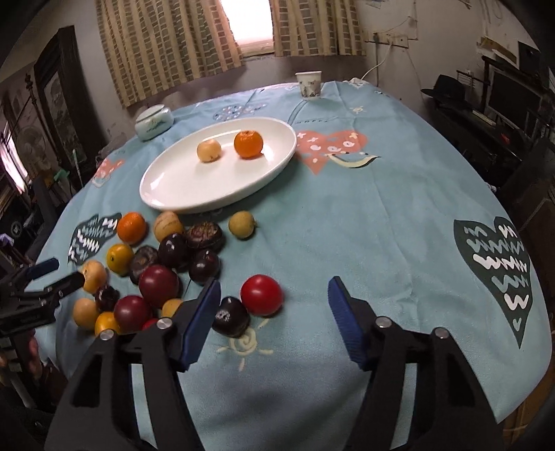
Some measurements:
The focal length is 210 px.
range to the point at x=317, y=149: 316 millimeters
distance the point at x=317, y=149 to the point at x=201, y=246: 231 millimeters
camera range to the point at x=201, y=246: 199 millimeters
